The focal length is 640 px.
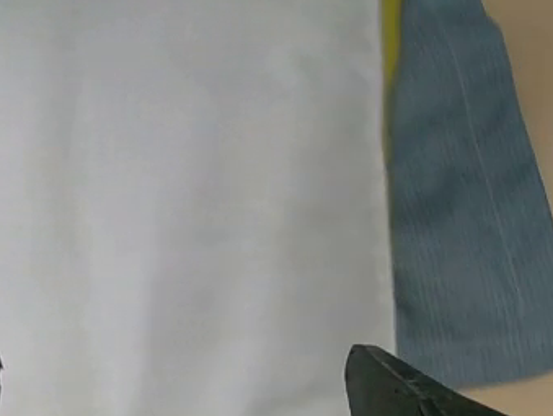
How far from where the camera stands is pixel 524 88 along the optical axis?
0.287 m

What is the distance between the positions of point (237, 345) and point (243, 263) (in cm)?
3.6

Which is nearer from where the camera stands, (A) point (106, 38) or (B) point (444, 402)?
(B) point (444, 402)

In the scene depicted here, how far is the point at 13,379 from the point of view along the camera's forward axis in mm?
281

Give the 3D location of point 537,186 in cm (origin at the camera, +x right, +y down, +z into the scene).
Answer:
(10.7, -0.8, 28.0)

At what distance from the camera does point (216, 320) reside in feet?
0.927

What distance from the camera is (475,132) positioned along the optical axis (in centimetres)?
28.4

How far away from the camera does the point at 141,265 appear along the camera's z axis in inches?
11.30

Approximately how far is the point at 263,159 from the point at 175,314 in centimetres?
8.0

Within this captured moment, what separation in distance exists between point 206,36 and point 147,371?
0.505ft

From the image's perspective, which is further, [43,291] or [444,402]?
[43,291]

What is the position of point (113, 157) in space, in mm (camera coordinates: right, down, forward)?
(-75, -23, 292)

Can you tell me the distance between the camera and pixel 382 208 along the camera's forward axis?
0.283m

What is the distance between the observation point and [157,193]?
29.1 cm

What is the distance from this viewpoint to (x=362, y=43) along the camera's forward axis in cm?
29.4

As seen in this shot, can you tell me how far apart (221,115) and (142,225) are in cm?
6.1

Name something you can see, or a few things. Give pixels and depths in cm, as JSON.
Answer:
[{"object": "pillowcase strip", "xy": [470, 212], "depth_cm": 28.0}]
